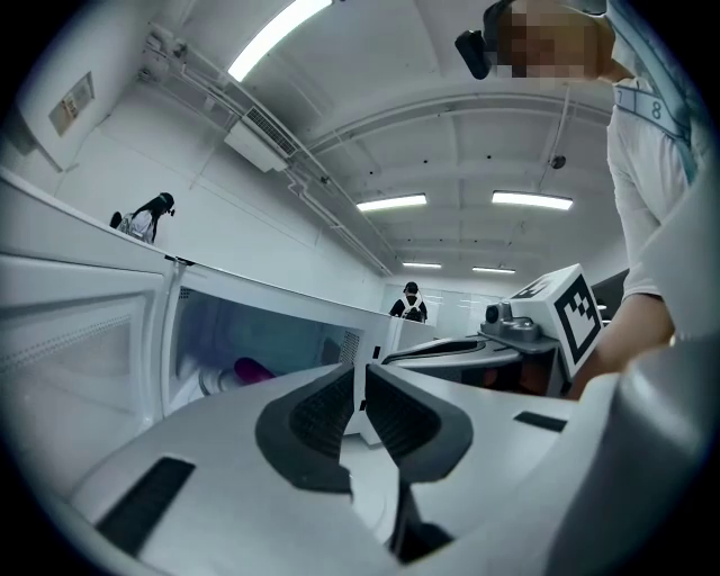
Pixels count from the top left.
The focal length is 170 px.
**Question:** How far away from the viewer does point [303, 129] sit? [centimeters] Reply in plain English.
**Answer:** Looking through the camera, point [303, 129] is about 203 centimetres away.

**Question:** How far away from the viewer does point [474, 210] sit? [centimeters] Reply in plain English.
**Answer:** Looking through the camera, point [474, 210] is about 318 centimetres away.

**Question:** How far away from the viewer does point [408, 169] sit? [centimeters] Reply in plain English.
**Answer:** Looking through the camera, point [408, 169] is about 268 centimetres away.

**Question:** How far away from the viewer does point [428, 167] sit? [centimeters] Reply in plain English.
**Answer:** Looking through the camera, point [428, 167] is about 251 centimetres away.

